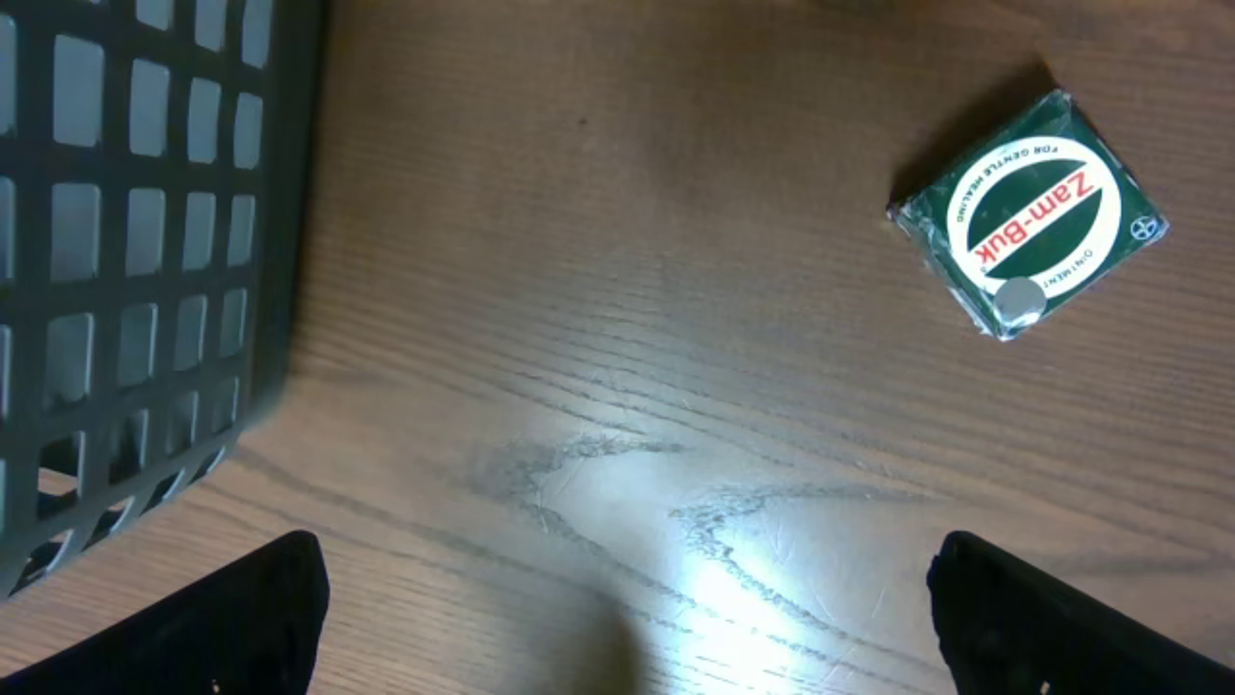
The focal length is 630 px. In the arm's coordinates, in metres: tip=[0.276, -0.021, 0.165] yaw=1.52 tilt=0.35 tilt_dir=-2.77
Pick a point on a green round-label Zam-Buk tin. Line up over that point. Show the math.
Green round-label Zam-Buk tin: at (1035, 215)
Spot straight below the gripper: (680, 370)
Gap right in the picture ~ 0.122 m
Gap up in the picture ~ 0.064 m
Picture right, in the arm's axes = (cos(yaw), sin(yaw)) = (cos(1.52), sin(1.52)) = (0.051, 0.999)
Picture up, in the arm's axes = (-sin(yaw), cos(yaw)) = (-0.999, 0.051)
Move = gap right * picture right + gap up * picture up = 0.122 * (0.051, 0.999) + 0.064 * (-0.999, 0.051) = (-0.058, 0.125) m
New position = tip + move = (0.276, -0.021) + (-0.058, 0.125) = (0.218, 0.104) m
Length of the move = sqrt((-0.058)**2 + 0.125**2) = 0.138 m
Lined up before the move (within 0.02 m)? 0.138 >= 0.02, so no
